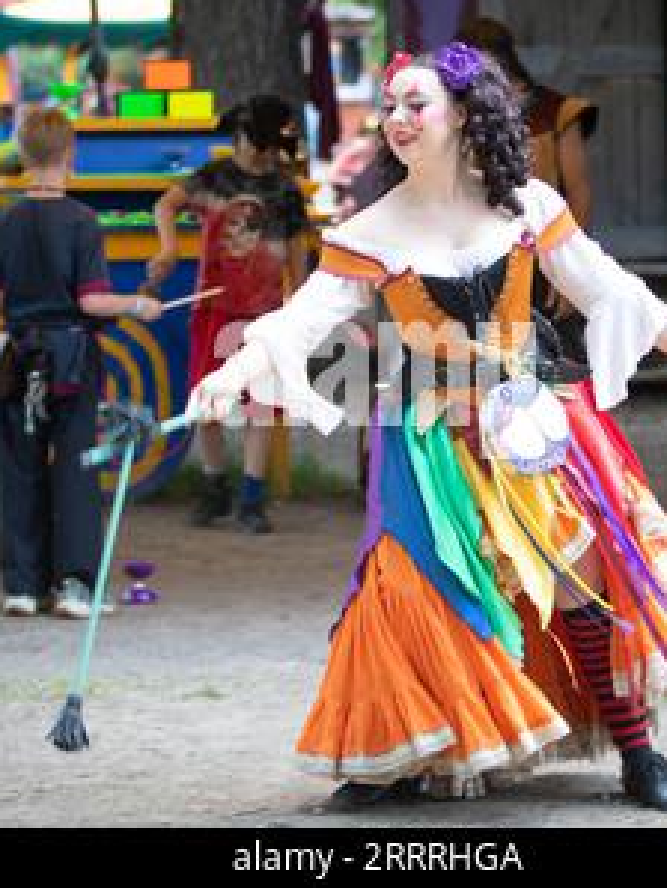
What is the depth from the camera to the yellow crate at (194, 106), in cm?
1104.7
